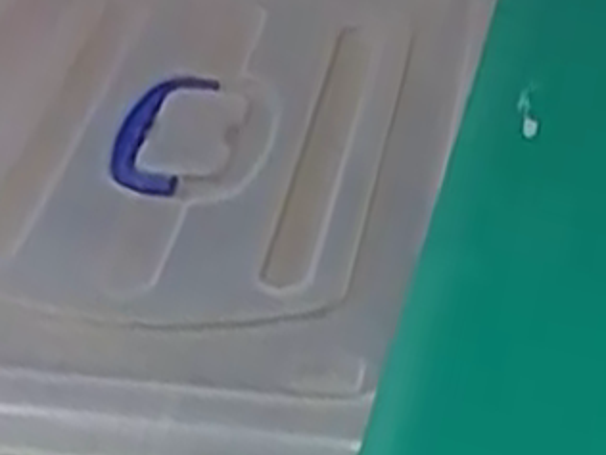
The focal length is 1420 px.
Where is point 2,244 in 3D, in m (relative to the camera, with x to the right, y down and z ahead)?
(-0.205, 0.012, 1.016)

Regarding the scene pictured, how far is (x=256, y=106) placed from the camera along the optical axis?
115.3 cm

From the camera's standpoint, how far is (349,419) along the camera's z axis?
88.7 cm

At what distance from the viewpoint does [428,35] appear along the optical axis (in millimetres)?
1218

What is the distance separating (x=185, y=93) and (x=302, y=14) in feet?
0.428

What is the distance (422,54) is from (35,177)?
344mm

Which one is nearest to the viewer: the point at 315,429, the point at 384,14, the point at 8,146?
the point at 315,429

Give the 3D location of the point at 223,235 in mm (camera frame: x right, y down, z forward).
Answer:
(-56, 5, 1034)

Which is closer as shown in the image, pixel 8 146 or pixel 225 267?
pixel 225 267

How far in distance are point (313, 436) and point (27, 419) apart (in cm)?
18.1

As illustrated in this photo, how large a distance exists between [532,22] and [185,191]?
0.941ft

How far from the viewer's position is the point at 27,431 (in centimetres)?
91.3

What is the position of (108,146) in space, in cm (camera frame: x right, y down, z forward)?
(-14.7, -6.2, 111.4)

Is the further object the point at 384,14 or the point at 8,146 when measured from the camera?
the point at 384,14

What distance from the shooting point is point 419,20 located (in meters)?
1.226

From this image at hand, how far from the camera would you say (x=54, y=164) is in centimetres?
111.4

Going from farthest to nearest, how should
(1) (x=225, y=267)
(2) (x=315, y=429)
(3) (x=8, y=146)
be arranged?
(3) (x=8, y=146) → (1) (x=225, y=267) → (2) (x=315, y=429)

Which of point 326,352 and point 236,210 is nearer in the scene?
point 326,352

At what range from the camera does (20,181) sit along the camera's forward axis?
1.088 meters

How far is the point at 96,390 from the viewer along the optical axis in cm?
91.2

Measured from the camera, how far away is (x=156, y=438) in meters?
0.894

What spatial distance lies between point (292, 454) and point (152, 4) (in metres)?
0.535

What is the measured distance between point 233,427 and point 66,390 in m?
0.109
